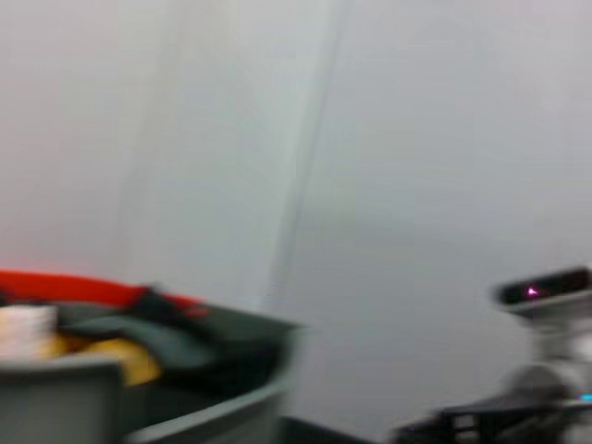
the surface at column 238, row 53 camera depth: 791 mm.
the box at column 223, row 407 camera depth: 331 mm.
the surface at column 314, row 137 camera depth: 979 mm.
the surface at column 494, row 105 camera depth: 883 mm.
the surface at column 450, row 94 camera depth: 910 mm.
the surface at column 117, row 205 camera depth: 619 mm.
